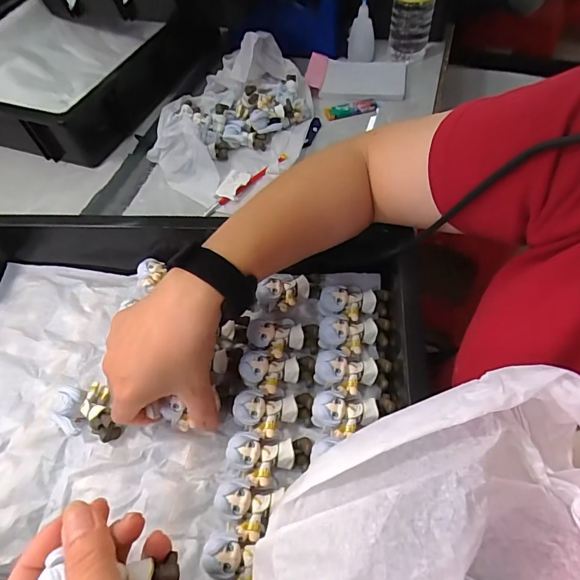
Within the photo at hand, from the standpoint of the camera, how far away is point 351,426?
12.29 inches

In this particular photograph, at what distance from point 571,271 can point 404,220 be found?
0.142 meters

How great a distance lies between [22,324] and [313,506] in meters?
0.347

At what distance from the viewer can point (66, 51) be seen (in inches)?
26.01

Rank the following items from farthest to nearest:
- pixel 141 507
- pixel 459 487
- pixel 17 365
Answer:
pixel 17 365 > pixel 141 507 > pixel 459 487

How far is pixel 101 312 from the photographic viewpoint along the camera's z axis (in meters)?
0.413

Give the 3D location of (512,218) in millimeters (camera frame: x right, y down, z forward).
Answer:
(139, -44, 257)

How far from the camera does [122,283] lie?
1.431 ft

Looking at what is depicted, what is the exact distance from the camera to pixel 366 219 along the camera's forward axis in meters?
0.344

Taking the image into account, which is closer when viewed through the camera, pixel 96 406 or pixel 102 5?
pixel 96 406

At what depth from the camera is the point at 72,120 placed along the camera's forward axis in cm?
51.7

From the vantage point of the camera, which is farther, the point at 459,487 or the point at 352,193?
the point at 352,193

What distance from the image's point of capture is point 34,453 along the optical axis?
33.6 cm

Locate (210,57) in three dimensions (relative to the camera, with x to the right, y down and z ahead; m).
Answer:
(-0.121, -0.353, 0.625)

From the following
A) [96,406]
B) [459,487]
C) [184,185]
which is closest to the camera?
[459,487]

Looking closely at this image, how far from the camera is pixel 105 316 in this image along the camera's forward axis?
41.3 cm

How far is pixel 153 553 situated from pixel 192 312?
13.2cm

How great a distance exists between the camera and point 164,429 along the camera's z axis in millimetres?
335

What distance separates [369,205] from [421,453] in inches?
8.05

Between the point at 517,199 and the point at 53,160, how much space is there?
58.2 centimetres

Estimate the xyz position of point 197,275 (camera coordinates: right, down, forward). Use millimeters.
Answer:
(-61, -10, 274)

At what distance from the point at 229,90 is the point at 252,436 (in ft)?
1.585

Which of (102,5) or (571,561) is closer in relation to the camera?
(571,561)
